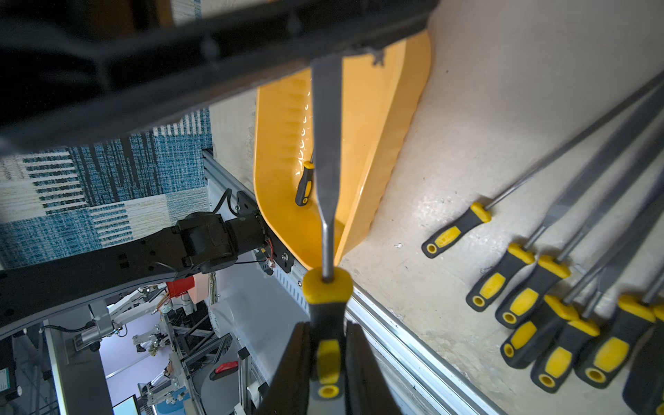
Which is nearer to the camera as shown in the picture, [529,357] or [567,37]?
[567,37]

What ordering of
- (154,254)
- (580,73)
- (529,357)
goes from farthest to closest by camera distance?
(154,254)
(529,357)
(580,73)

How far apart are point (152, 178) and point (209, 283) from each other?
1.421 feet

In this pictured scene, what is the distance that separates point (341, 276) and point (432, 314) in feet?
0.664

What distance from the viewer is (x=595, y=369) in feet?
0.477

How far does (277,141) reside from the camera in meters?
0.304

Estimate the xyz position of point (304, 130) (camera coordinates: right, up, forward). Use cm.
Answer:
(-3.1, 9.3, 30.9)

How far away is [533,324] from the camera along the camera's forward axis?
0.532 feet

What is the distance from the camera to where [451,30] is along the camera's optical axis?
17.2 cm

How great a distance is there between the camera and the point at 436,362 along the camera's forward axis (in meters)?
0.246

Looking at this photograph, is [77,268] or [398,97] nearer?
[398,97]

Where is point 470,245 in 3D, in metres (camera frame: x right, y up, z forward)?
(0.119, -0.031, 0.195)

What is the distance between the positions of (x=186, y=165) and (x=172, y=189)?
0.071 meters

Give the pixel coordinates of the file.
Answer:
[325, 144]

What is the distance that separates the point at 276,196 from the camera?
0.325 m

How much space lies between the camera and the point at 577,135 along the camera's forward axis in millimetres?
139

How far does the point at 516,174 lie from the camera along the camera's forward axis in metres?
0.163

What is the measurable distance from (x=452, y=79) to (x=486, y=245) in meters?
0.124
